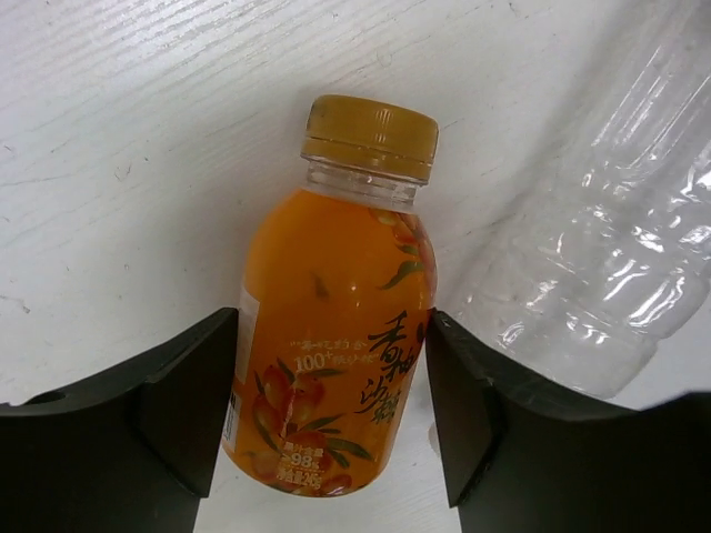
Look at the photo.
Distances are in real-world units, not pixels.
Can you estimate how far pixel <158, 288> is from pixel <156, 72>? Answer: 3.1 inches
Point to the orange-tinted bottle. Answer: <334, 334>
